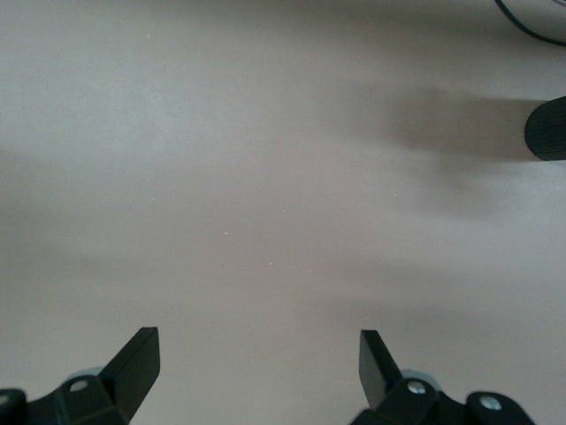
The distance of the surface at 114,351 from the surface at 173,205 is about 28 centimetres.
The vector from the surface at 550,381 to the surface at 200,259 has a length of 65 centimetres.
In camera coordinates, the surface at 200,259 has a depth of 58 centimetres.
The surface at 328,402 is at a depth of 61 centimetres.
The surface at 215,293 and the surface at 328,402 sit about 28 centimetres from each other.
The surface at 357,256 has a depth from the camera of 58 centimetres.
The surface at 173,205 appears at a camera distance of 57 centimetres.
